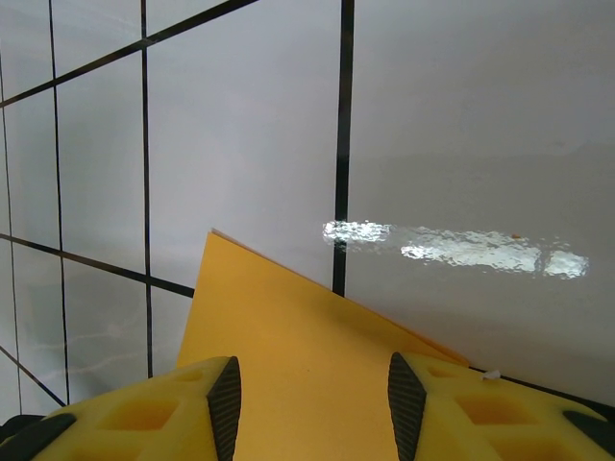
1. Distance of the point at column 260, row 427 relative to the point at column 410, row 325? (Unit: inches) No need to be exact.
3 inches
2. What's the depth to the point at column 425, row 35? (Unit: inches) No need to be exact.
3 inches
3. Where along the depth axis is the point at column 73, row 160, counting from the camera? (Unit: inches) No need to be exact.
8 inches
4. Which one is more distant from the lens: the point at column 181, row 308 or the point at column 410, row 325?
the point at column 181, row 308
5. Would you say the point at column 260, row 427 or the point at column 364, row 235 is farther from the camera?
the point at column 260, row 427
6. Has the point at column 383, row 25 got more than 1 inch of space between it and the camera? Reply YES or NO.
YES
